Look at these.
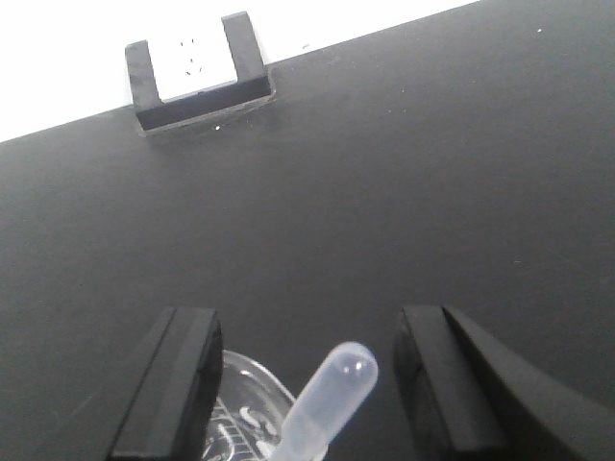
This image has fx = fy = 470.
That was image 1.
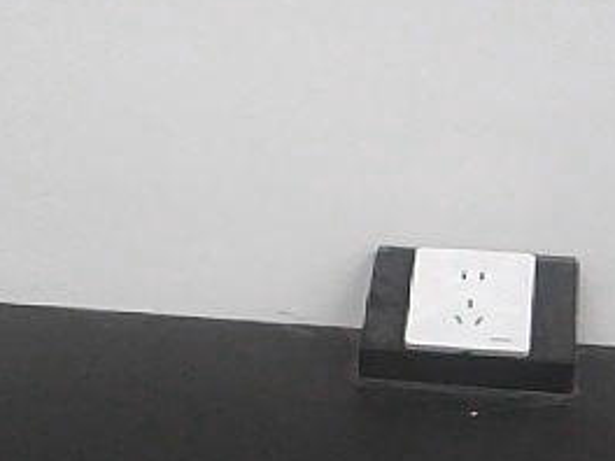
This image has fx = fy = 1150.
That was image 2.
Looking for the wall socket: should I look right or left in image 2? Right
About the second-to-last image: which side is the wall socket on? Left
